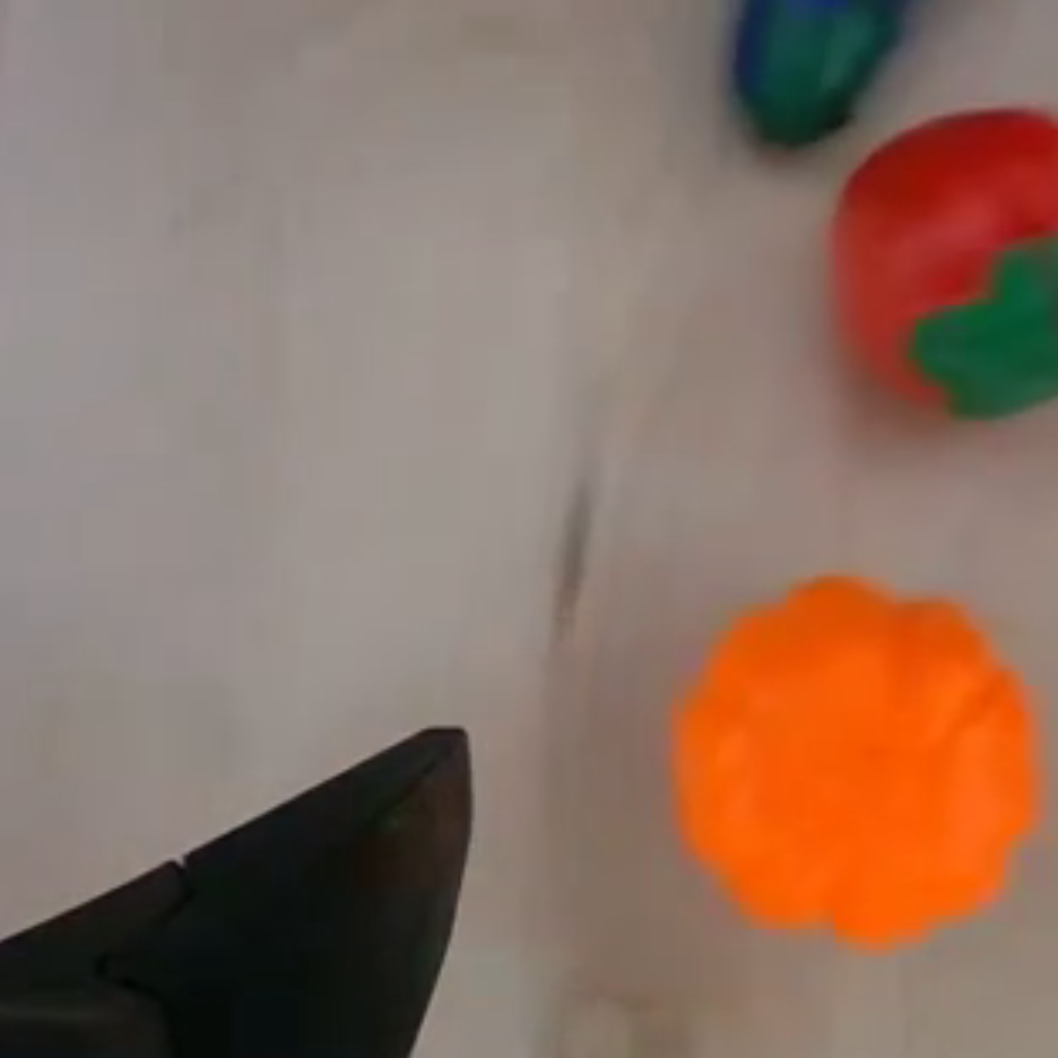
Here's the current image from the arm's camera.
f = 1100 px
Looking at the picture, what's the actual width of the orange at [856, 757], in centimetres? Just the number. 4.8
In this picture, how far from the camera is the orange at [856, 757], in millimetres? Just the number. 140
